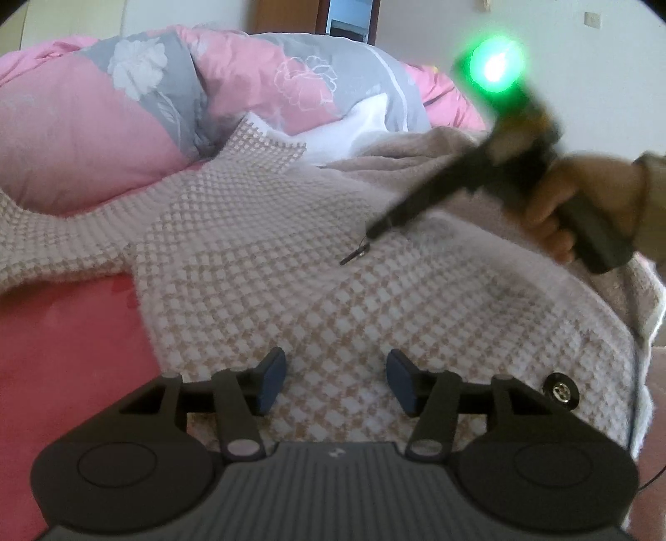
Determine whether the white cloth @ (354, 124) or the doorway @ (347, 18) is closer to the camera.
The white cloth is the nearer one.
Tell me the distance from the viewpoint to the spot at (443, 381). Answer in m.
0.097 metres or so.
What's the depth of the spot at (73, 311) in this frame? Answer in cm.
The camera is 17.8 centimetres from the spot at (73, 311).
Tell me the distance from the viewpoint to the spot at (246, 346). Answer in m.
0.169 metres.
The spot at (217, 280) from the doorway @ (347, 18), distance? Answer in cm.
I'd say 278.6 centimetres.
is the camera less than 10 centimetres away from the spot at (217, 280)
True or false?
false
